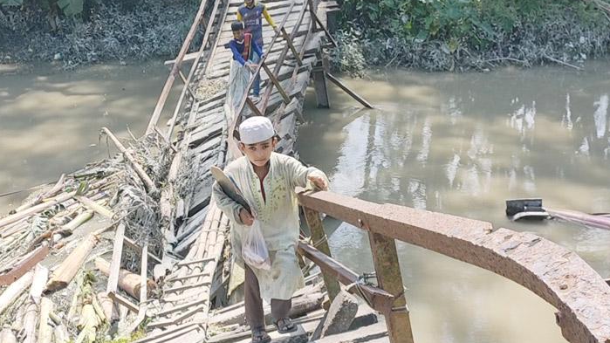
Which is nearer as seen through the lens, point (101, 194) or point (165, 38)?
point (101, 194)

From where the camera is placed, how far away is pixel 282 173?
374 centimetres

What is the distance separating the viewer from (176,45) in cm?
1529

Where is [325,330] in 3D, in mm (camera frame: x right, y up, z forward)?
(89, -716, 3651)

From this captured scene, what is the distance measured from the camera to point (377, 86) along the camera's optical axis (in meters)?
13.6

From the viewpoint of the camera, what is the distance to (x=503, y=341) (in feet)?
22.2

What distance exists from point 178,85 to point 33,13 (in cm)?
404

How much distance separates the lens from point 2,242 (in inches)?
301

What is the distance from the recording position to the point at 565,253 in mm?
1842

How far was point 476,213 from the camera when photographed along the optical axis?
9234 millimetres

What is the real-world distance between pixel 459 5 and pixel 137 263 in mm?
9560

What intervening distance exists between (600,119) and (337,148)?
395 cm

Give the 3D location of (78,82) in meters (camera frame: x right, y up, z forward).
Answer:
(-4.03, 1.58, 14.11)

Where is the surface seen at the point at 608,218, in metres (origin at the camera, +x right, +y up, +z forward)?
(3.23, -0.50, 8.80)

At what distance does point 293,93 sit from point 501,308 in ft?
11.8

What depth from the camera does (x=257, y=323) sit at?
3.78 meters

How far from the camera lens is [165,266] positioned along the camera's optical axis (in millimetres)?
6317

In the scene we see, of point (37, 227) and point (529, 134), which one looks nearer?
point (37, 227)

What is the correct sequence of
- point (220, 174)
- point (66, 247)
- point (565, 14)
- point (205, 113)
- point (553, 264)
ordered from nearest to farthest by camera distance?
point (553, 264), point (220, 174), point (66, 247), point (205, 113), point (565, 14)

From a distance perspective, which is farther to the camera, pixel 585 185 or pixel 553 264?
pixel 585 185

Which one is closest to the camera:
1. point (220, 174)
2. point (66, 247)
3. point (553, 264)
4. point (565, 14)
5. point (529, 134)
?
point (553, 264)

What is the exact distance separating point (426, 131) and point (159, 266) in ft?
20.7

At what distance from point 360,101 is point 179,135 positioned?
13.8ft
